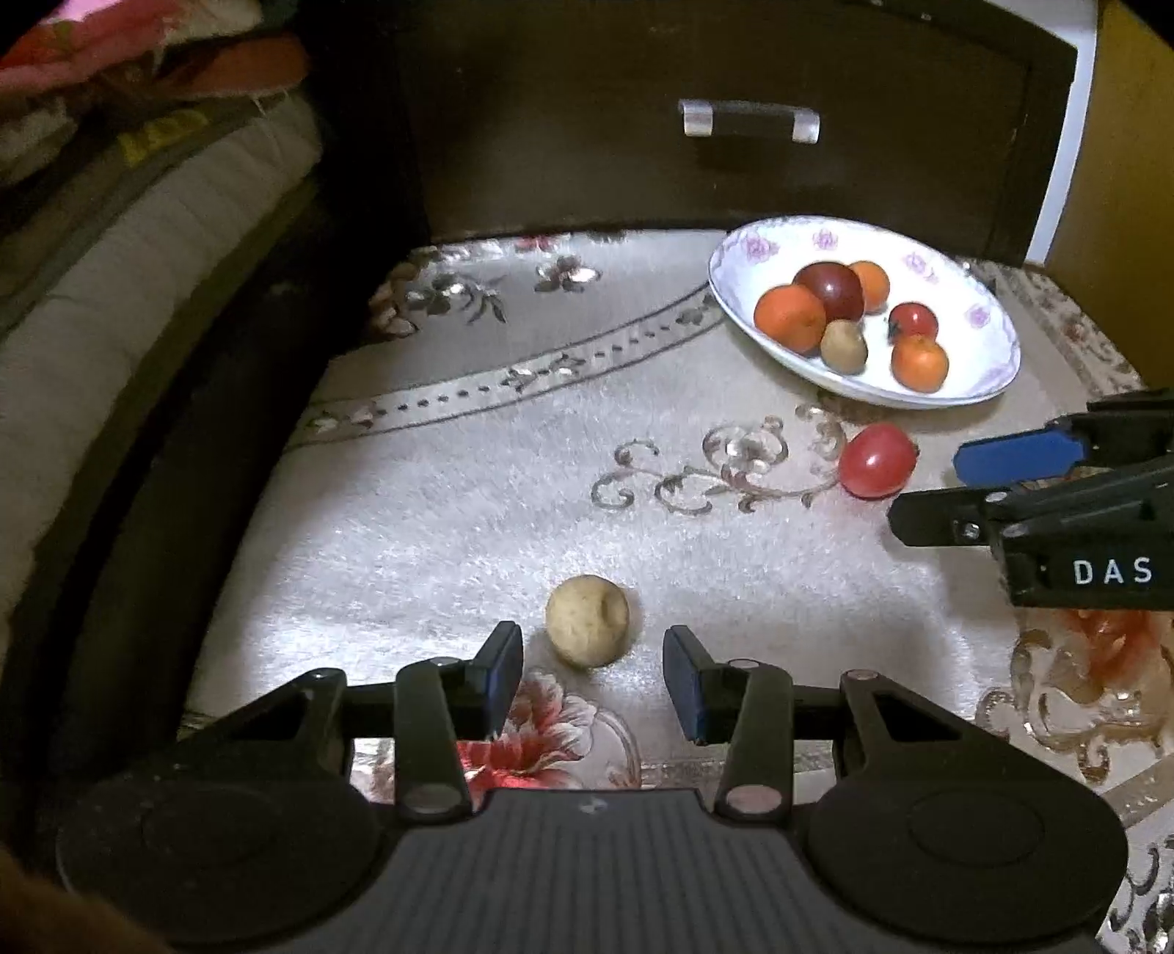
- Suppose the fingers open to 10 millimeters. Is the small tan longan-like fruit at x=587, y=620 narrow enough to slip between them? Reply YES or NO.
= NO.
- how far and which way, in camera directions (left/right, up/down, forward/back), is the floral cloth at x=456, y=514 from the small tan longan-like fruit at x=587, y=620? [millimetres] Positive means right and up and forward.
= (-52, +31, +55)
